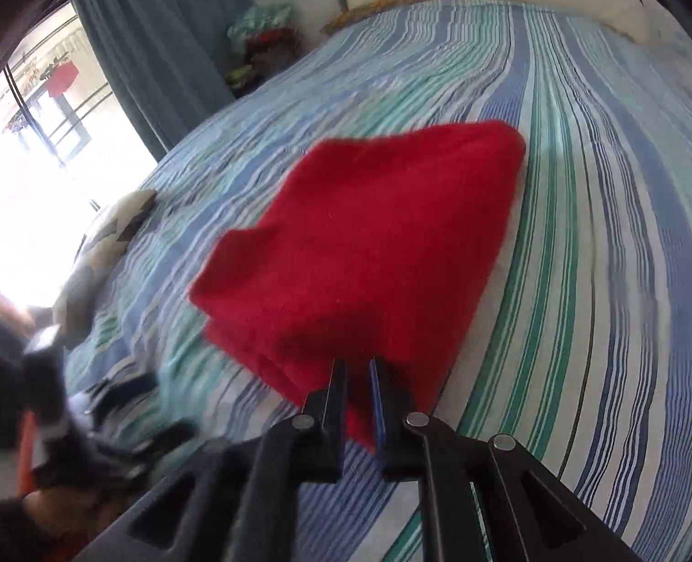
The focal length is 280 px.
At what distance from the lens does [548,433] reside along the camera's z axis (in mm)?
94

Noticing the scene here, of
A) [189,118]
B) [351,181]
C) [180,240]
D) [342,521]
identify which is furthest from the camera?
[189,118]

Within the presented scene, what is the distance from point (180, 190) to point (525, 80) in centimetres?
69.1

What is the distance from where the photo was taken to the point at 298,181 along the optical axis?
215mm

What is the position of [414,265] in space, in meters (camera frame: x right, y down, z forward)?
(0.033, -0.007, 0.135)

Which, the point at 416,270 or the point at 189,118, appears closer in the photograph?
the point at 416,270

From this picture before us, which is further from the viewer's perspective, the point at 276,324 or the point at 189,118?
the point at 189,118

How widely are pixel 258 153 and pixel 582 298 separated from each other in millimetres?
444

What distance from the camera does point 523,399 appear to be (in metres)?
0.109

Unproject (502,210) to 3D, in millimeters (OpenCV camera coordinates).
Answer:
(101, -47, 160)

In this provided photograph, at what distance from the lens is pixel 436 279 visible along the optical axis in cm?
13.1

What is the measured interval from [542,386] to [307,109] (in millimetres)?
565

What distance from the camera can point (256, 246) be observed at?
0.178 metres

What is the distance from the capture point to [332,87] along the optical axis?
0.561 m

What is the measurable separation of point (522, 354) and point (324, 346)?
10.2cm

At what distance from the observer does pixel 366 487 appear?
0.112 meters

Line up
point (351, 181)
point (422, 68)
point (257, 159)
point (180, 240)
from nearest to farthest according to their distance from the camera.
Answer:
1. point (351, 181)
2. point (180, 240)
3. point (257, 159)
4. point (422, 68)

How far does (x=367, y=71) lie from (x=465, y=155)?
0.645 m

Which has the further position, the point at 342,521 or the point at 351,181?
the point at 351,181

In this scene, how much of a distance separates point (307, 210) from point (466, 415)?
0.159 metres

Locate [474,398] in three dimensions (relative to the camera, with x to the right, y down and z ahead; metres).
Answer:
(0.062, 0.057, 0.119)

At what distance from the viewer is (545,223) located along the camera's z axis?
0.159 m

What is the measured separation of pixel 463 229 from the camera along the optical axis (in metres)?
0.143
